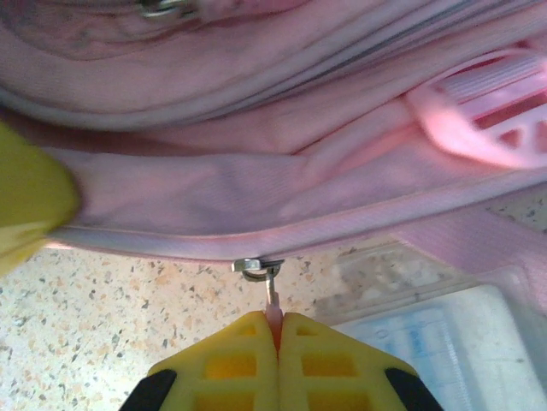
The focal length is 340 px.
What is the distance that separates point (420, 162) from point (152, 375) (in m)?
0.085

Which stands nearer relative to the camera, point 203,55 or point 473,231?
point 203,55

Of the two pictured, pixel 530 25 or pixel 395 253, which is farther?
pixel 395 253

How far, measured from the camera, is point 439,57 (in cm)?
9.9

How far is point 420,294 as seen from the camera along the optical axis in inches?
4.86

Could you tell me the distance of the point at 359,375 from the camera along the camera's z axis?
0.062 m

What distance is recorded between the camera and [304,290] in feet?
0.423

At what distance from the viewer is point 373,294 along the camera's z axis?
12.6cm

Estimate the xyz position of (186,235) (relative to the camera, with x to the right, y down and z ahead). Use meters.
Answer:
(-0.024, 0.007, 0.090)

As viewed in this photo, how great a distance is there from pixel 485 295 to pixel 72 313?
0.162 m

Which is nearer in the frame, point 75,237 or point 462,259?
point 75,237

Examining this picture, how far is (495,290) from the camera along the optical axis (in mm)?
121

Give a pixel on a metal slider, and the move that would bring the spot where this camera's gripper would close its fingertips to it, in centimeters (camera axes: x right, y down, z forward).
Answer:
(257, 266), offset (-0.6, -1.9, -0.3)

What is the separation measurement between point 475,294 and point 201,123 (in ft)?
0.374

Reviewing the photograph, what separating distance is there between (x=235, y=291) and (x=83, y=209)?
6.6cm

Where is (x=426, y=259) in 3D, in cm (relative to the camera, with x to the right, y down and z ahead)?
(5.7, 1.9, 12.6)

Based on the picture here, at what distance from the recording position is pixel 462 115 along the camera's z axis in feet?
0.312

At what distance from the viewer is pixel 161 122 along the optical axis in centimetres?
10.0
